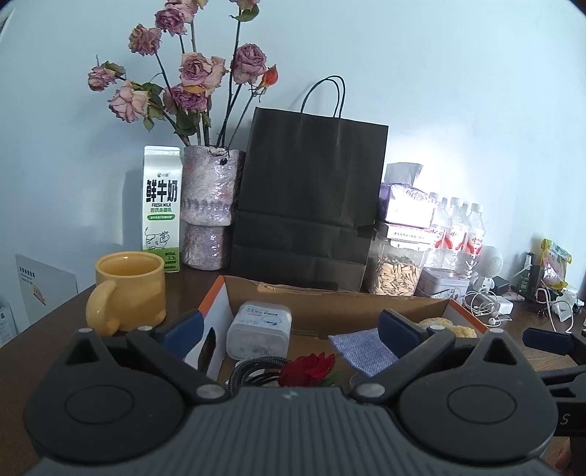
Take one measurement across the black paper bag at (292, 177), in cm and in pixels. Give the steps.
True size: about 24.8 cm
Opposite edges: (243, 170), (378, 190)
Size in pixels = sqrt((378 - 243)^2 + (190 - 170)^2) = 136 px
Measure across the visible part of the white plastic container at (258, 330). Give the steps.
True size: about 6.2 cm
Opposite edges: (228, 328), (289, 336)
Size in pixels = sqrt((289 - 228)^2 + (336 - 328)^2) = 62 px
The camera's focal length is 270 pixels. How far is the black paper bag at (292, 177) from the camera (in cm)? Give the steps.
Distance from the camera = focal length * true size / size in pixels = 270 * 24.8 / 136 = 49.2 cm
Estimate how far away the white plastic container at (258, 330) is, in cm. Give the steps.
Distance from the camera = focal length * true size / size in pixels = 270 * 6.2 / 62 = 27.0 cm
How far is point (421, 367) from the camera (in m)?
0.068
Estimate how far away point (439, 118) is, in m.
0.533
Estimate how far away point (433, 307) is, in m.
0.350
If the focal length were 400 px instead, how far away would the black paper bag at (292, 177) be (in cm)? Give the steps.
Distance from the camera = focal length * true size / size in pixels = 400 * 24.8 / 136 = 72.9 cm
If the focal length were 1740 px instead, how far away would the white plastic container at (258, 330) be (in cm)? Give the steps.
Distance from the camera = focal length * true size / size in pixels = 1740 * 6.2 / 62 = 174.0 cm
